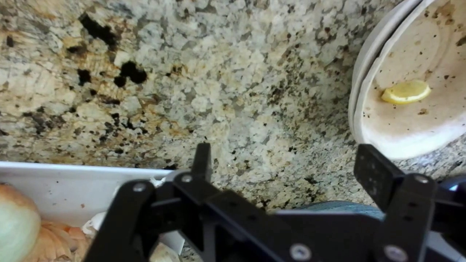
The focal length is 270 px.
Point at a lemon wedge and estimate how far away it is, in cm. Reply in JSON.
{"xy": [408, 92], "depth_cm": 31.6}
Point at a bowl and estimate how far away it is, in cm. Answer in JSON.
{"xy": [408, 129], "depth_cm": 32.9}
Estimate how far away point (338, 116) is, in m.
0.339
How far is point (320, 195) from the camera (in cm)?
42.2
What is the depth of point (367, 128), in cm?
29.3
